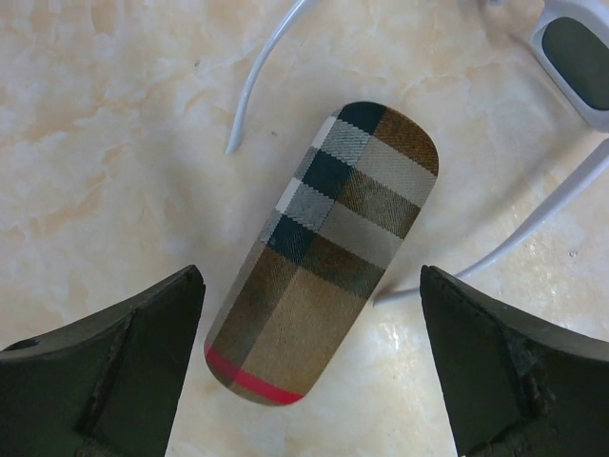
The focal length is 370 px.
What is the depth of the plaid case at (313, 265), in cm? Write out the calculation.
Physical span ≈ 15.5 cm
Endpoints: (238, 394), (403, 114)
Apparent span = √((403 - 238)² + (394 - 114)²) = 325 px
Distance from the camera = focal length × physical span / apparent span = 370 × 15.5 / 325 = 17.6 cm
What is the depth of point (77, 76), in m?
0.208
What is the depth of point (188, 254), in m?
0.210
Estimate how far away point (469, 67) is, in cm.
19.0
